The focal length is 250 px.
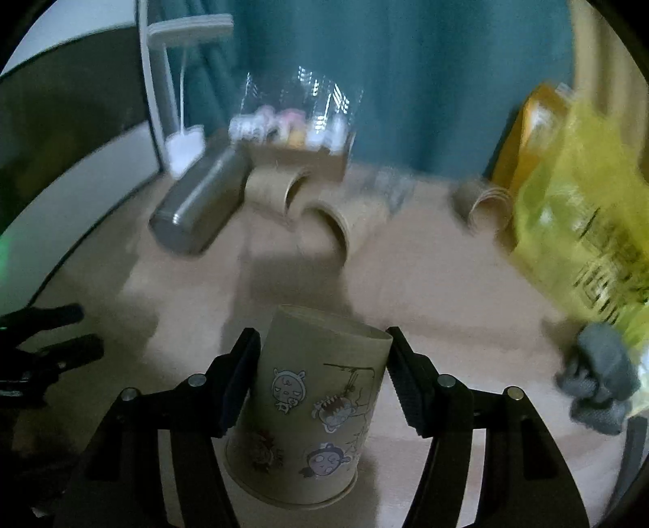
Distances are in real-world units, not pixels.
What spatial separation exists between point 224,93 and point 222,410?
0.553 metres

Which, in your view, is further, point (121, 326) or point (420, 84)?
point (420, 84)

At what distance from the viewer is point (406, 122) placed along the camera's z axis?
1.332 ft

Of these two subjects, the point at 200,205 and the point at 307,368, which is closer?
the point at 307,368

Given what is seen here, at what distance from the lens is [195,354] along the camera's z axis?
0.618 feet

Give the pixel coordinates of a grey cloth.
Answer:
[600,378]

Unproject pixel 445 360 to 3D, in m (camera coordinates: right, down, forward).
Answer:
(0.109, 0.083, 0.188)

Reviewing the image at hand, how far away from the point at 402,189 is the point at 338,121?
165 millimetres

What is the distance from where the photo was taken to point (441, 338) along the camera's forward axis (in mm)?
205

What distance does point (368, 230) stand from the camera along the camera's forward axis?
27.8 centimetres

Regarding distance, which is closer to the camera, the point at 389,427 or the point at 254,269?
the point at 389,427

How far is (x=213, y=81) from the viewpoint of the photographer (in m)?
0.378

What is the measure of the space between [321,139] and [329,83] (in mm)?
125

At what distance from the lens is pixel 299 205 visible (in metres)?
0.328

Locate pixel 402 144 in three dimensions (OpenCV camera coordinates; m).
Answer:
(0.161, -0.242, 0.440)

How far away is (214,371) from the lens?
0.251 ft

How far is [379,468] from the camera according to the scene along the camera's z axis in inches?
5.08

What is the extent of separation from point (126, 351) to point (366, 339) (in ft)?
0.770
